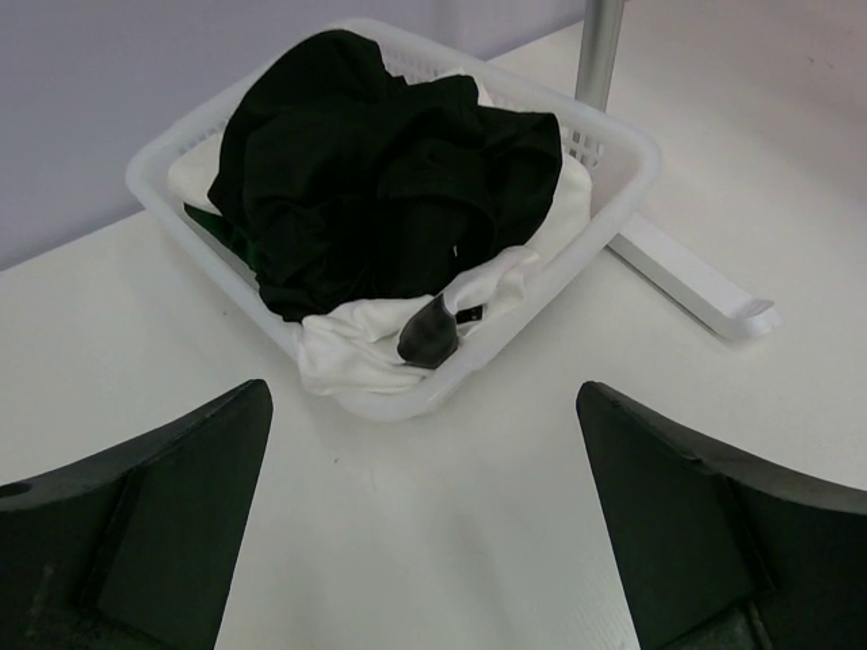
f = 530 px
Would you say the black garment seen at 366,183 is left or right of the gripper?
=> left
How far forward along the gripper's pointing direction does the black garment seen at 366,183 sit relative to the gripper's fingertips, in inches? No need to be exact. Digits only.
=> 7
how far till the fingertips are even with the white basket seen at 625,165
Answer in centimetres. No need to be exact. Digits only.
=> 23
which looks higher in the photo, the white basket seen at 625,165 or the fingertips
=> the white basket seen at 625,165
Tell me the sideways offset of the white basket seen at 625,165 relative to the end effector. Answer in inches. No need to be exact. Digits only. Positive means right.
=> 5
